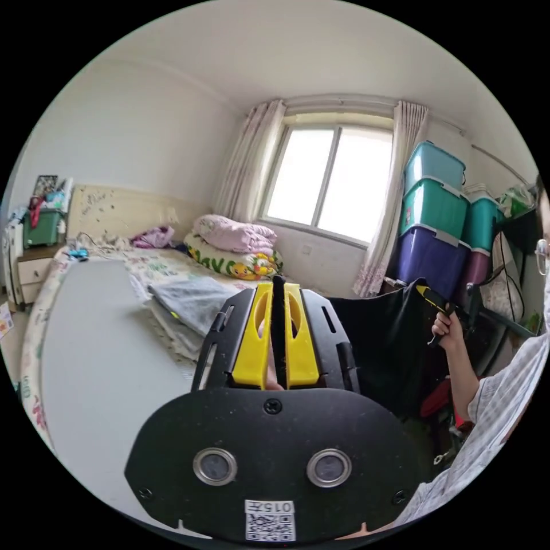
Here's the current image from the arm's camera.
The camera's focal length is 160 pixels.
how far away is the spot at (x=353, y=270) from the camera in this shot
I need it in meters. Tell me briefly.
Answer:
Around 1.47 m.
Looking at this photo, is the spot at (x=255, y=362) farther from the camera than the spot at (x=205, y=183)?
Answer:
no
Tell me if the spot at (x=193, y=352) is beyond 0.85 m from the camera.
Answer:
no
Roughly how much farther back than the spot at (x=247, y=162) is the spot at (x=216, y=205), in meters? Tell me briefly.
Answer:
0.33 m farther.
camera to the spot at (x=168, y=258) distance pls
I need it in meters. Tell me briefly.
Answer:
Roughly 1.31 m.
